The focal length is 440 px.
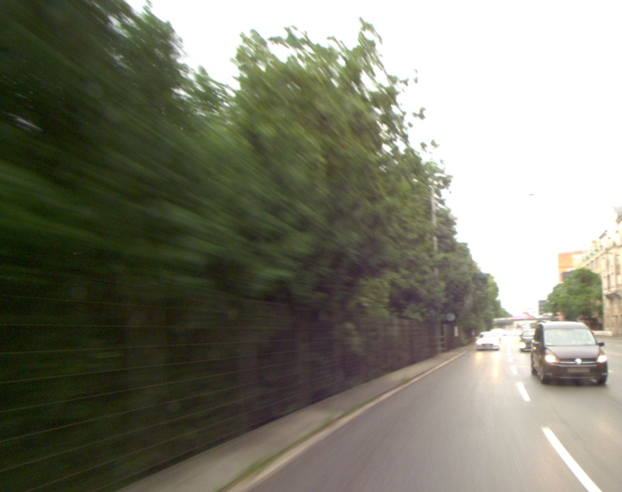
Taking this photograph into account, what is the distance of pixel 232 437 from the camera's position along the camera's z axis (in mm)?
7299

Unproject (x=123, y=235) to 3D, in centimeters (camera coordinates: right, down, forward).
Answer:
(-149, -3, 431)

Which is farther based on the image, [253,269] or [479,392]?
[479,392]

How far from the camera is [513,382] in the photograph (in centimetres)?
1206

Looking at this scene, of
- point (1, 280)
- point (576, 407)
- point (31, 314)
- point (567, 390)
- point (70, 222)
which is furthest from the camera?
point (567, 390)

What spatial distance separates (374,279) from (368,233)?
201 cm

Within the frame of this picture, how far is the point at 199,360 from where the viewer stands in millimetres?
7146

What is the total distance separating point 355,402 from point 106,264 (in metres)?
6.54

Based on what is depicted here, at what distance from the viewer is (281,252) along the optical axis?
7.18 m

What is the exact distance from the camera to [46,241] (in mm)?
3884

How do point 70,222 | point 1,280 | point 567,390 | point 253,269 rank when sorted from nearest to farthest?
point 1,280 → point 70,222 → point 253,269 → point 567,390

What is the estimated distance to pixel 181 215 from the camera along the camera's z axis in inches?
187

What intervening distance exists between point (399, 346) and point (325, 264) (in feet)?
34.5

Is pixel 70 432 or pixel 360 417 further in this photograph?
pixel 360 417

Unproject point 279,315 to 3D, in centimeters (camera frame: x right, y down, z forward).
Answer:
(-50, 125, 815)

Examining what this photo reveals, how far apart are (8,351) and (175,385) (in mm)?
2773

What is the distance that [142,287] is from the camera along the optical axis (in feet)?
14.0

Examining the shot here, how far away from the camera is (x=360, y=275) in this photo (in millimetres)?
10287

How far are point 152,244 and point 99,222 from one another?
0.71m

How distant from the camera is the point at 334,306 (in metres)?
9.32

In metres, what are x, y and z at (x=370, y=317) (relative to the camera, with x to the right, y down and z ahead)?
(2.08, 2.40, 14.87)

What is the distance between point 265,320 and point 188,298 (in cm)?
221

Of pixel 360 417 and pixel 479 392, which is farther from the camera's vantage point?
pixel 479 392
